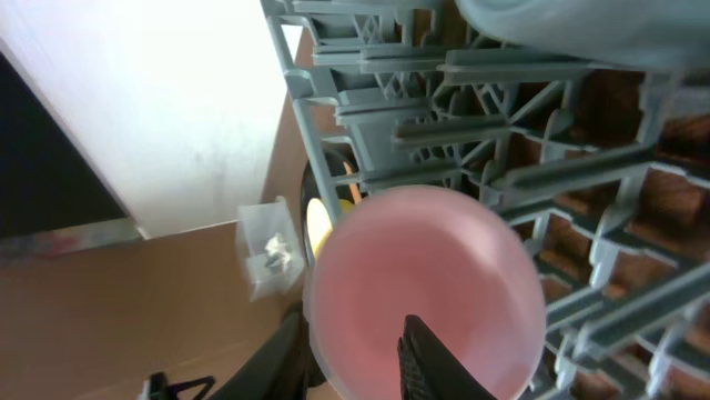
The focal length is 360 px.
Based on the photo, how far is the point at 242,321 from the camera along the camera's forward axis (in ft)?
3.861

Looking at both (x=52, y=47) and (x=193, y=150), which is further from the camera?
(x=193, y=150)

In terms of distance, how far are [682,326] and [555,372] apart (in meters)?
0.082

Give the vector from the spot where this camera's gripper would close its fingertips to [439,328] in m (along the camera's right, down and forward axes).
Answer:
(0.032, 0.011, 0.034)

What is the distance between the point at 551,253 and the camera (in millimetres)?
218

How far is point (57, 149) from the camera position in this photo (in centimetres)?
69.4

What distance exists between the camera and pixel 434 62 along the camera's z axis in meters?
0.222

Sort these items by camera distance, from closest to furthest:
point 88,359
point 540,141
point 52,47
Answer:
point 540,141, point 52,47, point 88,359

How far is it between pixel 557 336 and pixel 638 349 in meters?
0.036

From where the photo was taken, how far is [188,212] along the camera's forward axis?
108.0 centimetres

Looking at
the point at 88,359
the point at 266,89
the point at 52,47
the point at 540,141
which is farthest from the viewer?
the point at 88,359

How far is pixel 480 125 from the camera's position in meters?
0.209

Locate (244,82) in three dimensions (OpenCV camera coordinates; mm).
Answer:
(-186, -201, 623)

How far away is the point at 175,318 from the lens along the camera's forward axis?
1113mm

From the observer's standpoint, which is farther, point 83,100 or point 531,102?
point 83,100

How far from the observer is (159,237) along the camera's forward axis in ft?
3.889

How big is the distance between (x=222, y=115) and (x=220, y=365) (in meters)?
0.813

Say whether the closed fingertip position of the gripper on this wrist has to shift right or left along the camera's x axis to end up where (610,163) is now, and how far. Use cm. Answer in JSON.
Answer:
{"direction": "right", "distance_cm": 10.8}

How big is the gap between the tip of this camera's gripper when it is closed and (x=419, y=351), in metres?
0.026

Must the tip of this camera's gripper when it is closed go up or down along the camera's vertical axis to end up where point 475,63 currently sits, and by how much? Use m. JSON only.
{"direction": "up", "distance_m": 0.091}

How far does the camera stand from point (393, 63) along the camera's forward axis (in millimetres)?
211

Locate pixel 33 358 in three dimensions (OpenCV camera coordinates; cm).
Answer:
(-86.2, 43.2, 96.9)

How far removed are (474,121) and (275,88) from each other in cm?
53.0

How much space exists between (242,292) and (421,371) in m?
1.237

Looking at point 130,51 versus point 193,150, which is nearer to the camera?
point 130,51

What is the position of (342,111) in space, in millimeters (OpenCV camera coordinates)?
(-7, -60, 248)

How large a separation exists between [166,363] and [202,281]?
255 millimetres
